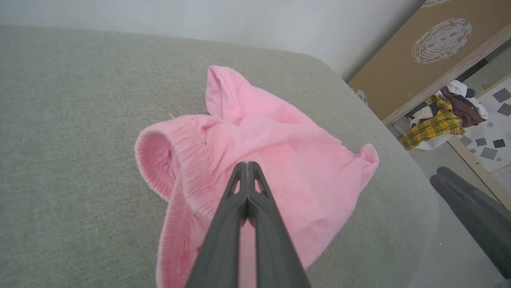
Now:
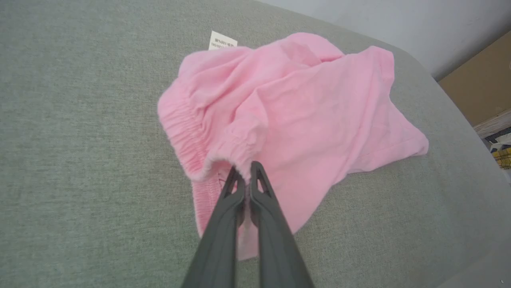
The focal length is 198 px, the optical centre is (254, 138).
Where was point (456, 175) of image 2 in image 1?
[372, 213]
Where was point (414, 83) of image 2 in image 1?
[321, 106]
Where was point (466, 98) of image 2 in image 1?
[379, 91]
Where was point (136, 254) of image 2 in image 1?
out of view
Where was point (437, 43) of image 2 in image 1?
[345, 44]
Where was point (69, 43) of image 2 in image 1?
out of view
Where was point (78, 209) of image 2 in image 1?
out of view
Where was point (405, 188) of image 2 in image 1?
[313, 270]
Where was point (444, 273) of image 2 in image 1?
out of view
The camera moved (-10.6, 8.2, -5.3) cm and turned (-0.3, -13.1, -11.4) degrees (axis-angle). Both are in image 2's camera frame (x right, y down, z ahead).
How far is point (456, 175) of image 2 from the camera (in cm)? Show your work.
In image 1: (372, 213)
Lens distortion: too large to triangulate
Depth ≈ 28.2 cm
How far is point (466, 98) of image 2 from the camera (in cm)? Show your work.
In image 1: (379, 91)
Lens distortion: too large to triangulate
Depth ≈ 76.1 cm
